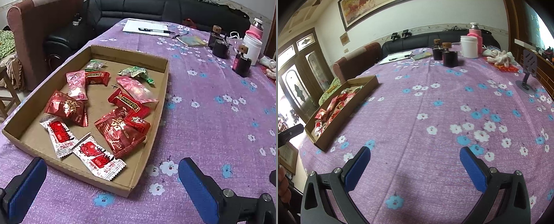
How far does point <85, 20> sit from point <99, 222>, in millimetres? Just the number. 1742
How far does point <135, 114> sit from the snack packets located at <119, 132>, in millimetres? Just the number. 49
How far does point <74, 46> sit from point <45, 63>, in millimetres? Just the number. 355
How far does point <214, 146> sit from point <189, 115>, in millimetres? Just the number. 74
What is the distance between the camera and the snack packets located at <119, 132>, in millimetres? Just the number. 212
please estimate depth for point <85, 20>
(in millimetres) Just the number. 1409
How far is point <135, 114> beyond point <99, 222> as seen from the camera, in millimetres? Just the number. 106
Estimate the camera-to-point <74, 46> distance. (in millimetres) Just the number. 1173
